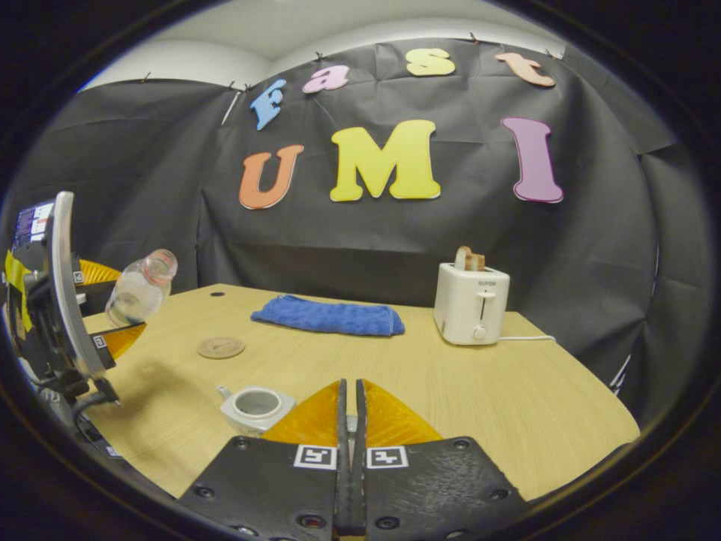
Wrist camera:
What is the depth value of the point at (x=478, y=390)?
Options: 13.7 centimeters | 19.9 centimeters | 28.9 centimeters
28.9 centimeters

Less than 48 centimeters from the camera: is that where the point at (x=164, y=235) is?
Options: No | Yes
No

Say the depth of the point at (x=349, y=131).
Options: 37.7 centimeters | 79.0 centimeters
79.0 centimeters

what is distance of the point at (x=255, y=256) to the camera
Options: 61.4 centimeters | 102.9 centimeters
102.9 centimeters

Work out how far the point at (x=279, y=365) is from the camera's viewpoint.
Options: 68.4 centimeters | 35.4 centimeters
35.4 centimeters

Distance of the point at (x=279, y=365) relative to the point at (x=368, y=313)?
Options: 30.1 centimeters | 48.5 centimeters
30.1 centimeters

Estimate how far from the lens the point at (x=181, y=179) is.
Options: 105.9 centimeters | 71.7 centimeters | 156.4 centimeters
105.9 centimeters

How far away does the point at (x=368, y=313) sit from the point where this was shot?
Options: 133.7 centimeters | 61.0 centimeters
61.0 centimeters

